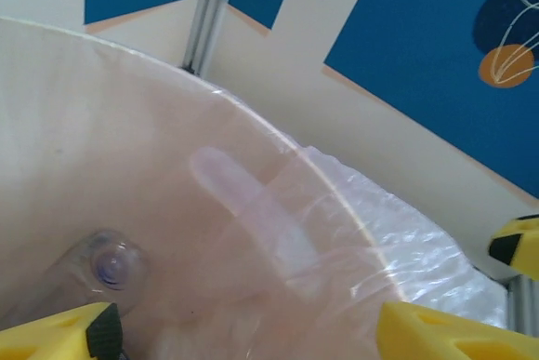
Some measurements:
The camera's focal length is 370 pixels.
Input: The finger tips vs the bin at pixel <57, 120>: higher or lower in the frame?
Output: lower
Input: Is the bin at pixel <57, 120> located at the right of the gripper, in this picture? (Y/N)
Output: N
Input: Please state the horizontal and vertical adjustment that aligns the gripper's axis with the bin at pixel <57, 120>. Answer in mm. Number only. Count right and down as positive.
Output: [-96, -21]
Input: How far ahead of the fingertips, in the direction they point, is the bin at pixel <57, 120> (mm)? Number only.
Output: 110
